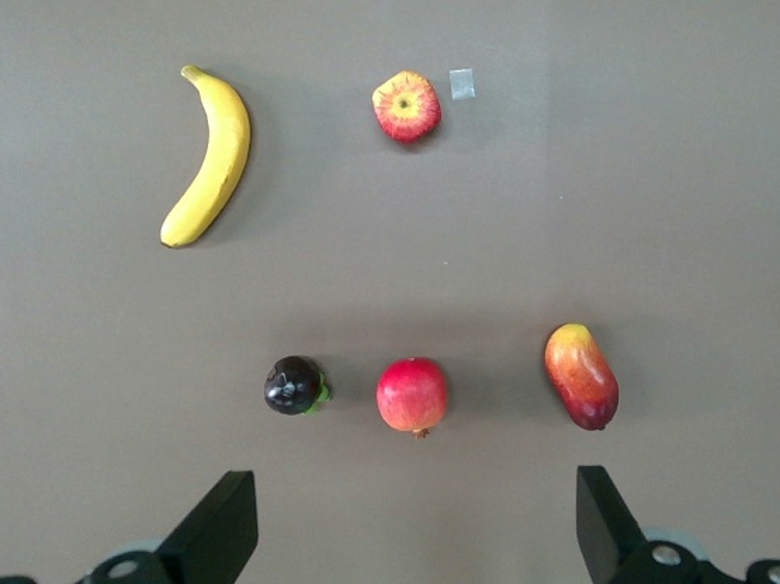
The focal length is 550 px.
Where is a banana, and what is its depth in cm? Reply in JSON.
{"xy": [207, 195], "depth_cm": 56.2}
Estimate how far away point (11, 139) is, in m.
0.585
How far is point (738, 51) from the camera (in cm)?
56.5
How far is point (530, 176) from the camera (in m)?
0.589
